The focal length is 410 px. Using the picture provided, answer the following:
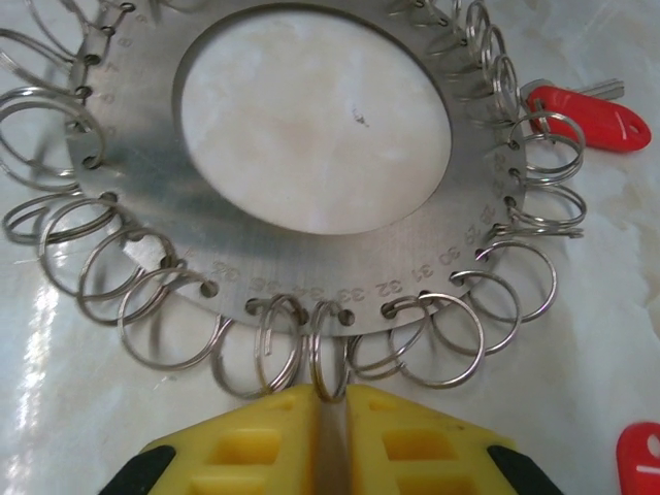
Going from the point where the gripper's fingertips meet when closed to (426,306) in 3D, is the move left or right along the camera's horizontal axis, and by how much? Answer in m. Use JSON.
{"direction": "right", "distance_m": 0.026}

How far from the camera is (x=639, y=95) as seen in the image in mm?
165

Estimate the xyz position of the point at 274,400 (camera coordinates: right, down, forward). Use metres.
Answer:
(-0.011, 0.030, 0.081)

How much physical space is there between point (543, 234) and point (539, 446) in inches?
2.47

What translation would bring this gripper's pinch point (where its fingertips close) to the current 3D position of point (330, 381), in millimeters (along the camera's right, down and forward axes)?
(-1, -4, 6)

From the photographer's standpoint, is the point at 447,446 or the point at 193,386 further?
the point at 193,386

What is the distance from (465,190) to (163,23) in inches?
4.28

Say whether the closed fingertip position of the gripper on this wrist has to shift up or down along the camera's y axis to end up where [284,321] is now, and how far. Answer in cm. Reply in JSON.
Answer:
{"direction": "up", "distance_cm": 1.8}

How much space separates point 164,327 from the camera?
9.5cm

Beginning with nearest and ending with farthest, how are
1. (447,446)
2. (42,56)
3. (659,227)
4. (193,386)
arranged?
(447,446), (193,386), (42,56), (659,227)

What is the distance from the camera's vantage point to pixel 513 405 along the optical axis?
4.18 inches

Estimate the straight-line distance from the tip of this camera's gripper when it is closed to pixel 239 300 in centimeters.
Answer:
3.4

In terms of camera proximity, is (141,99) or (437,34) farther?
(437,34)

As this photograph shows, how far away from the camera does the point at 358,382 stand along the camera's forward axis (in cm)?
10.0

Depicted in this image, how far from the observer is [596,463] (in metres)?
0.105

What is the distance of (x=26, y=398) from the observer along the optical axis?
0.277 ft

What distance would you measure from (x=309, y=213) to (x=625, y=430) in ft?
0.346

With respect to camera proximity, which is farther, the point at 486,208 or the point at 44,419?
the point at 486,208

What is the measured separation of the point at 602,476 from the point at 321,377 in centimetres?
7.8

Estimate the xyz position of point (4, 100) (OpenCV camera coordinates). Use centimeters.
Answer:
(-8.7, -4.0, 10.7)

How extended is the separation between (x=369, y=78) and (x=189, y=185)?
71 millimetres

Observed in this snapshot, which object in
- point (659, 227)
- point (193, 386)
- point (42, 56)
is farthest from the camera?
point (659, 227)

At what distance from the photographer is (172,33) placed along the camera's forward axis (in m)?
0.126

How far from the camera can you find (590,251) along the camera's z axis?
5.13 inches

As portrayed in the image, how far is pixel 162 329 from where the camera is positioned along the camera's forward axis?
0.095 meters

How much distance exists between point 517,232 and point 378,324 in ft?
0.181

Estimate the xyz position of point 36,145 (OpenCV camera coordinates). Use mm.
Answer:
(-76, -28, 104)
